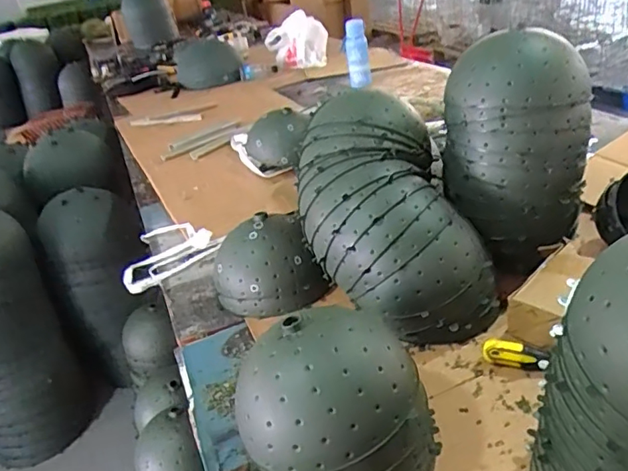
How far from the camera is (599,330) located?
1.312 feet

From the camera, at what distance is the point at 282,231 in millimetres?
924

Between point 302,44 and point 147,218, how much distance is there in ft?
4.288

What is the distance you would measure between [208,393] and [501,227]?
495 millimetres

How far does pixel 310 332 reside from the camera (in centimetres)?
56.4

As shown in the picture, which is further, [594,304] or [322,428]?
[322,428]

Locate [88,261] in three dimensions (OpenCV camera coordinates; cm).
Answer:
(-75.5, 8.8, 179.6)

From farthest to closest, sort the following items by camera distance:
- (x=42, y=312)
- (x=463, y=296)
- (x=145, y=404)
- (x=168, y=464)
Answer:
(x=42, y=312)
(x=145, y=404)
(x=168, y=464)
(x=463, y=296)

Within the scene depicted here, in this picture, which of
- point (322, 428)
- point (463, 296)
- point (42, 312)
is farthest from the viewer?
point (42, 312)

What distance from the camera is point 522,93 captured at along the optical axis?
72.4cm

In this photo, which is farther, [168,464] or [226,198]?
[226,198]

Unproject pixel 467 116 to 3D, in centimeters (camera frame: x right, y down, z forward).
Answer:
(22.2, -17.2, 77.5)

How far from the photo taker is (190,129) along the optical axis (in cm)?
206.2

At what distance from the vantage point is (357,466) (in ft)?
1.697

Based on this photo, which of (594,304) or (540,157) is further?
(540,157)

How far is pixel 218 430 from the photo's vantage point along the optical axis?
0.706 meters

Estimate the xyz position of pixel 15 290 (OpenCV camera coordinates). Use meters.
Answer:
(-0.869, 0.161, 1.561)

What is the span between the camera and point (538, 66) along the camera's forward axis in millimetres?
719

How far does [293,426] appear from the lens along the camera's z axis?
0.515m

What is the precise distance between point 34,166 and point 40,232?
693 millimetres

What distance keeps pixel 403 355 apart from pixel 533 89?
40.6cm

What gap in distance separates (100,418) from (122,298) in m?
0.419

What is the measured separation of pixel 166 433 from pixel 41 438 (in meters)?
0.880
